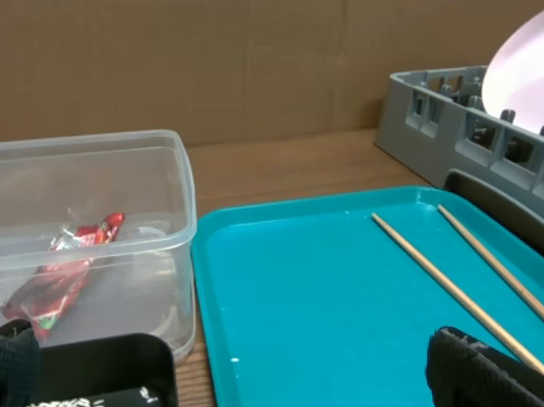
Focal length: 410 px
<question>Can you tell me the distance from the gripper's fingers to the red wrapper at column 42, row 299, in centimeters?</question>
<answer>18.4 centimeters away.</answer>
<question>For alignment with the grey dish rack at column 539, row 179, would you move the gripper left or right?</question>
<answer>right</answer>
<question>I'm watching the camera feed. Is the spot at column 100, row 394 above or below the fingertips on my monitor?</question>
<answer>The spot at column 100, row 394 appears below the fingertips in the shot.</answer>
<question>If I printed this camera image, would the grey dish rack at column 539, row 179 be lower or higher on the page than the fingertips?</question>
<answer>The grey dish rack at column 539, row 179 is higher in the camera image.</answer>
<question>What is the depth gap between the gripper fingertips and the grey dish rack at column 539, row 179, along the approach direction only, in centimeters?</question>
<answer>It's 27.8 centimeters.</answer>
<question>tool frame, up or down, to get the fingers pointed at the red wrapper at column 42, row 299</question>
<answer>It's down.</answer>
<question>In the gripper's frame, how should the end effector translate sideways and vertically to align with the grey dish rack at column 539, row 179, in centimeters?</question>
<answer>Move 28.5 centimeters right and 7.8 centimeters down.</answer>
